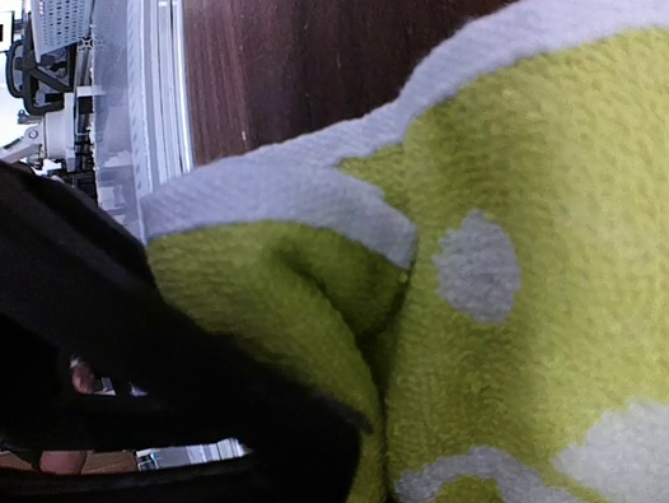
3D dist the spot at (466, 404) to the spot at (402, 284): 0.8 in
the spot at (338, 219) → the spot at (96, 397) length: 2.9 in
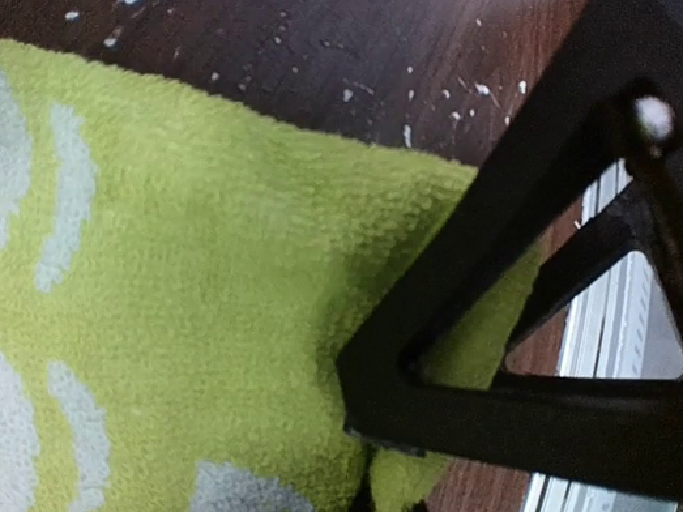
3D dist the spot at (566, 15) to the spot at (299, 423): 10.2 in
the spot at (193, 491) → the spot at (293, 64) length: 3.4 in
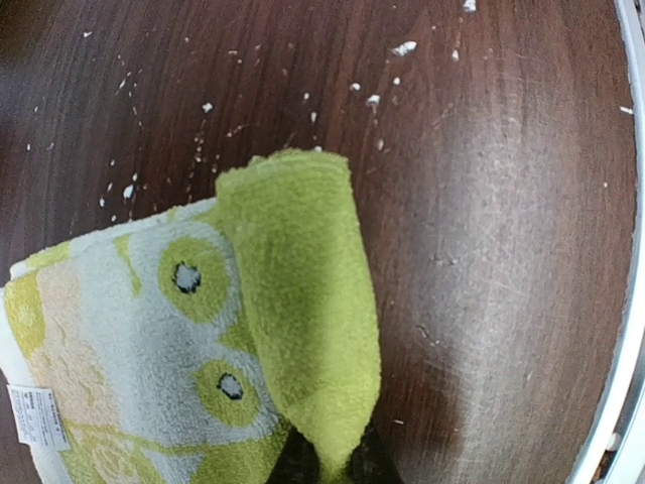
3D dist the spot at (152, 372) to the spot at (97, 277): 1.7 in
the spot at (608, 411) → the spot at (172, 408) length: 6.3 in
